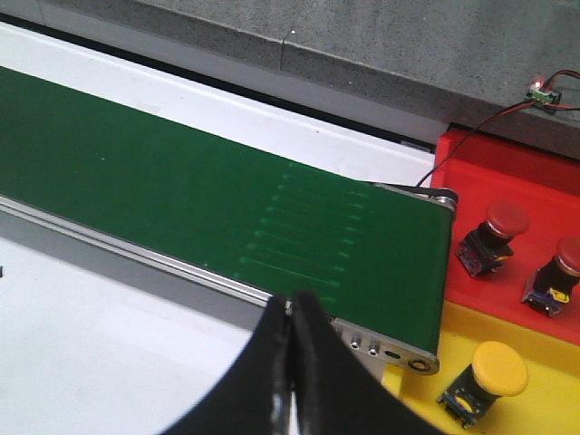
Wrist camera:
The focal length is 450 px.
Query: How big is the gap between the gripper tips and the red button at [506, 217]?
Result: about 34.7 cm
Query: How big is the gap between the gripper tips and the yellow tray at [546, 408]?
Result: about 35.4 cm
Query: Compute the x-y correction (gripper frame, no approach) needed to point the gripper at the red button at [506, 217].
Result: right: 19.2 cm, down: 7.9 cm
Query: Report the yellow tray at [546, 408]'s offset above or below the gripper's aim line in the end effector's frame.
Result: down: 21.3 cm
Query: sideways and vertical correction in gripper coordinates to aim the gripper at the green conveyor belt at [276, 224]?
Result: left: 1.4 cm, down: 7.7 cm
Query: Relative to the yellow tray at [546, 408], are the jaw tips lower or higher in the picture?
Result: higher
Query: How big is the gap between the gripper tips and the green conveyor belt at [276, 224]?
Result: about 26.6 cm
